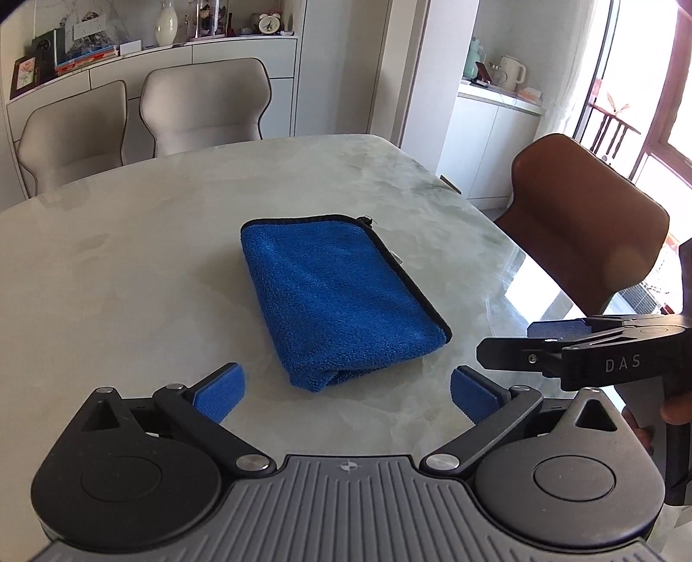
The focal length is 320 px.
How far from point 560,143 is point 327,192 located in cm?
68.3

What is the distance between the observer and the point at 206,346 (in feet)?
0.841

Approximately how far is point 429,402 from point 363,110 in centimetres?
146.8

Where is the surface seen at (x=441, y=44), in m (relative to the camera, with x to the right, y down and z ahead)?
(0.383, -1.005, 0.986)

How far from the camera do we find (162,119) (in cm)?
84.0

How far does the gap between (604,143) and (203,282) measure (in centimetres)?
237.8

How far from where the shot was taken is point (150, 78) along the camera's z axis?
0.757 m

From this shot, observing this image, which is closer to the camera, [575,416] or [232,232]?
[575,416]

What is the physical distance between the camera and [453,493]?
5.2 cm

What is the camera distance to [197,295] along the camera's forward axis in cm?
29.4

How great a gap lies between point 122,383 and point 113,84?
1080 millimetres

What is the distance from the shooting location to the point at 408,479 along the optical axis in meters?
0.058

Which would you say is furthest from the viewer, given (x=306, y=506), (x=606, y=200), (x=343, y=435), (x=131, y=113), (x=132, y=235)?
(x=131, y=113)

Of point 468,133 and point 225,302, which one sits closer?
point 225,302

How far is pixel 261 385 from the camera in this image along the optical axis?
0.240 m

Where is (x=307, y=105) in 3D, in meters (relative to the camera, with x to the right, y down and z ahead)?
(-0.171, -0.818, 1.241)

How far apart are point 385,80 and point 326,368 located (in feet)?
4.639

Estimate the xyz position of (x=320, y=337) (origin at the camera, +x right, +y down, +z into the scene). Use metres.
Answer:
(-0.020, 0.033, 0.240)

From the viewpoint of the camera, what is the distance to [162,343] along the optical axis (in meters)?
0.250

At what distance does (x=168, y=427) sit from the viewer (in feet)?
0.250

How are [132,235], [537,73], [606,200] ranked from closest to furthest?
[132,235], [606,200], [537,73]

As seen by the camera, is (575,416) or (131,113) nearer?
(575,416)

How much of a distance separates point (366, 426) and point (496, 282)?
0.243m
